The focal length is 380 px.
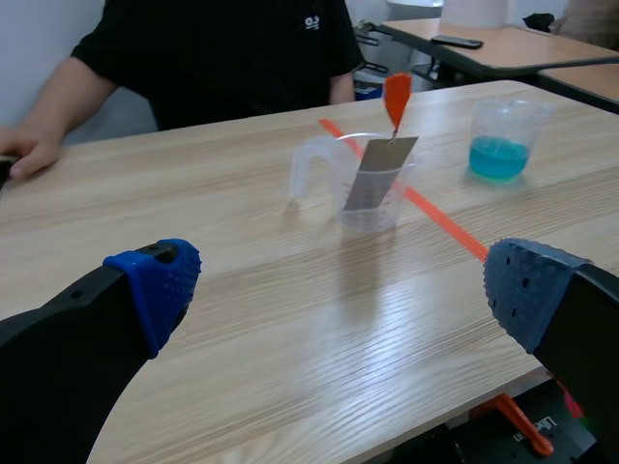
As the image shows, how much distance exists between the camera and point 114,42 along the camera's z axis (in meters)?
0.658

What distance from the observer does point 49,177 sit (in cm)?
51.9

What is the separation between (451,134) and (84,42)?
660 mm

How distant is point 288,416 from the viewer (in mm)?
263

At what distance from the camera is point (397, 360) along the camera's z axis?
0.298 metres

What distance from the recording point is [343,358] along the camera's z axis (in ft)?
0.981

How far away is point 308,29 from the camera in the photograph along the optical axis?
0.780 m

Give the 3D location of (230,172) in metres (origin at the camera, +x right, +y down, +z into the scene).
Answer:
(-0.114, -0.093, 0.528)

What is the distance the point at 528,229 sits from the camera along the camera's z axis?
0.424 meters

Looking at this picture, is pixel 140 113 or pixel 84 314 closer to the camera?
pixel 84 314

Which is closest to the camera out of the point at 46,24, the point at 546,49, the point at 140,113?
the point at 46,24

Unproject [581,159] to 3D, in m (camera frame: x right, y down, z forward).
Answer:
(0.402, -0.120, 0.562)

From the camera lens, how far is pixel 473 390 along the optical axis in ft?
0.912

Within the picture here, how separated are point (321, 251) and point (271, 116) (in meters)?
0.375

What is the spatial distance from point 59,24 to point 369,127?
0.619 m

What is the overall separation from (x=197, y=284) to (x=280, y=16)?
60.4cm

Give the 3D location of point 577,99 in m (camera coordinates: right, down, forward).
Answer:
(0.619, -0.328, 0.878)

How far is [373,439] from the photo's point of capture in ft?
0.825

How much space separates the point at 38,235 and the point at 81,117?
331 millimetres

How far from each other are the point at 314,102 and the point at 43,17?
0.540 m

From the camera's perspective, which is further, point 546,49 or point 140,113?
point 546,49

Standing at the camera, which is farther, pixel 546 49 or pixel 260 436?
pixel 546 49

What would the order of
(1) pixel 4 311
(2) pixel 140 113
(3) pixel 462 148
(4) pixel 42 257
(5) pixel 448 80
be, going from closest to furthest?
(1) pixel 4 311
(4) pixel 42 257
(3) pixel 462 148
(2) pixel 140 113
(5) pixel 448 80
